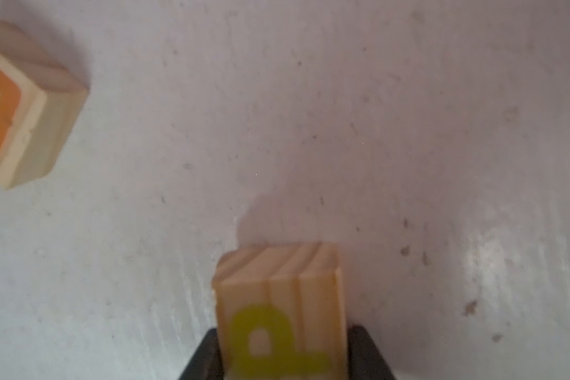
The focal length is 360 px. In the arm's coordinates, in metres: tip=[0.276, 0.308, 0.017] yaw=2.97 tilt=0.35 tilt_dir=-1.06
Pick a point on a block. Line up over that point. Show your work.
Block: at (276, 286)
Where the gripper would land: (292, 347)
Gap right in the picture ≈ -0.001 m
Gap up in the picture ≈ 0.023 m
Picture right, in the arm's axes = (cos(yaw), sin(yaw)) = (cos(2.97), sin(2.97)) = (-0.985, 0.171)
Picture up, in the arm's axes = (-sin(yaw), cos(yaw)) = (-0.171, -0.985)
Move = gap right · picture right + gap up · picture up = -0.001 · (-0.985, 0.171) + 0.023 · (-0.171, -0.985) = (-0.003, -0.023) m
Goal = tip + move = (0.276, 0.308) + (-0.003, -0.023) = (0.273, 0.285) m
Length of the move = √((-0.003)² + (-0.023)²) = 0.023 m
Lined up already (within 0.02 m)? 0.023 ≥ 0.02, so no
